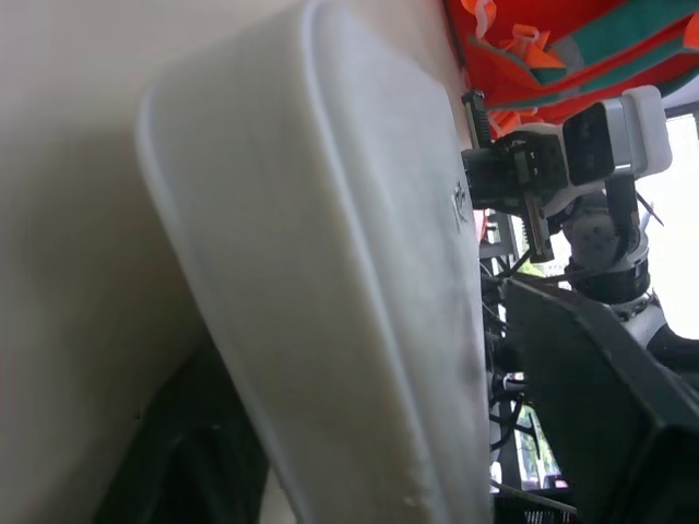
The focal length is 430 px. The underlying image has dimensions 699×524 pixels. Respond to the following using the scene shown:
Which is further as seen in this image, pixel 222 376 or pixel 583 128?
pixel 583 128

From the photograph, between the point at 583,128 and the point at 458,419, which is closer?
the point at 458,419

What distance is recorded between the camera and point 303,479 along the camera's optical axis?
6.5cm

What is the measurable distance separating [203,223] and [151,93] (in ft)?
0.064

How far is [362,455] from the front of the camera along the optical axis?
60 millimetres

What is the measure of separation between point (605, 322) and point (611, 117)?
189mm

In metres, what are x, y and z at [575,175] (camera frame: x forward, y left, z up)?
(0.232, -0.123, 0.048)

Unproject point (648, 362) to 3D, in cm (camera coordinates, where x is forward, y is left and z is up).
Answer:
(6.2, -4.4, -1.5)

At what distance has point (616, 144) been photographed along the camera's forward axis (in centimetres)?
21.6

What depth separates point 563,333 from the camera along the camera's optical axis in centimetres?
7.3

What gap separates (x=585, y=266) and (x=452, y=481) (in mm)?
324

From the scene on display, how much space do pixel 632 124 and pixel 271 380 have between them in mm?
237

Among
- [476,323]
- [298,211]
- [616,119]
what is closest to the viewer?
[298,211]

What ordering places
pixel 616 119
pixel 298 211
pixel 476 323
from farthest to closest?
1. pixel 616 119
2. pixel 476 323
3. pixel 298 211

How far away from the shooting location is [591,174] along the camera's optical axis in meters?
0.226

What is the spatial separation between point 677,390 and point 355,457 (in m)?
0.046

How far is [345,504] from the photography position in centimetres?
6.4

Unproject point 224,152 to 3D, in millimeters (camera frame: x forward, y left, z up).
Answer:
(56, 16, 15)

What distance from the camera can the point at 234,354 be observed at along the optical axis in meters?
0.061

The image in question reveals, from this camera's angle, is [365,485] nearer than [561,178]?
Yes

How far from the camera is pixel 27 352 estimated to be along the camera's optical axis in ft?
0.200

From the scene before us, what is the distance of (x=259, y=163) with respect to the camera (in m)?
0.055
